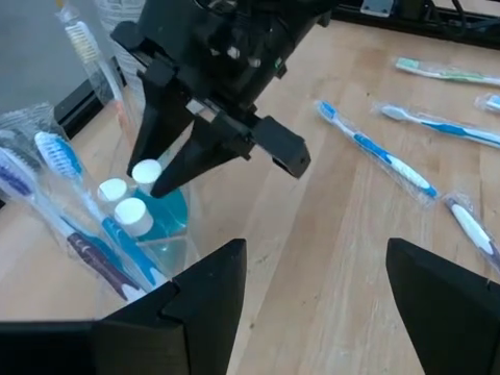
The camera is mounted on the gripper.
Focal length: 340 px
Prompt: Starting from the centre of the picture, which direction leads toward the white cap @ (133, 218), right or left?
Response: Left.

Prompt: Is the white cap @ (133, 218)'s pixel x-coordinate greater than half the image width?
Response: No.

